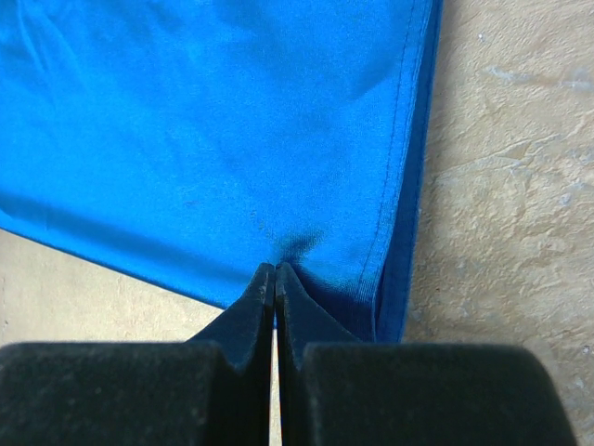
Please verify whether the lens is less than 5.5 cm from the spot at pixel (x=464, y=285).
Options: Yes | No
Answer:
No
Please verify whether the lens is less than 33 cm from the spot at pixel (x=116, y=329).
Options: Yes | No
Answer:
Yes
Please verify whether the lens is less than 5.1 cm from the spot at pixel (x=562, y=172).
Options: No | Yes
Answer:
No
Please verify whether the lens is less than 20 cm from the spot at pixel (x=516, y=216).
Options: No | Yes
Answer:
Yes
Please verify whether the lens is less than 10 cm from the spot at pixel (x=158, y=145).
Options: No | Yes
Answer:
No
